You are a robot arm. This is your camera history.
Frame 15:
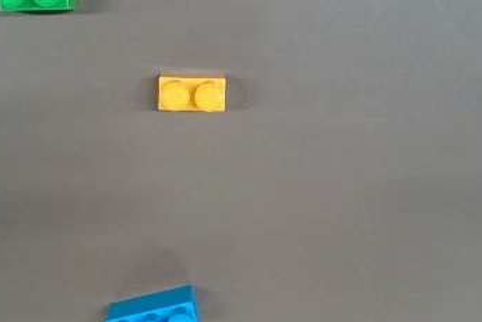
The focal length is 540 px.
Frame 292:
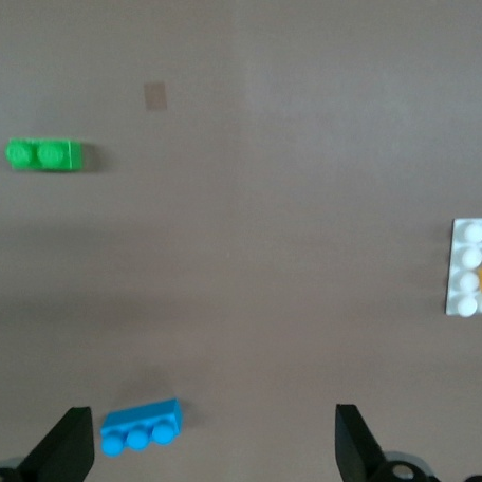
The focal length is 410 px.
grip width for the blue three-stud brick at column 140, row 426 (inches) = 2
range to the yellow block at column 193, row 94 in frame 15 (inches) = 20
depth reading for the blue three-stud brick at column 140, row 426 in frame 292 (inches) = 20
